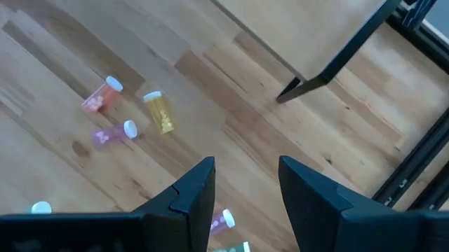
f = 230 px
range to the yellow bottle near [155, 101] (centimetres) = 35.9
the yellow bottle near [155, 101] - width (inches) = 1.1
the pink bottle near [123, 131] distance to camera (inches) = 14.1
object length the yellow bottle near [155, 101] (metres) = 0.066
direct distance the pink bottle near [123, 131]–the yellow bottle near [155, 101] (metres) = 0.070
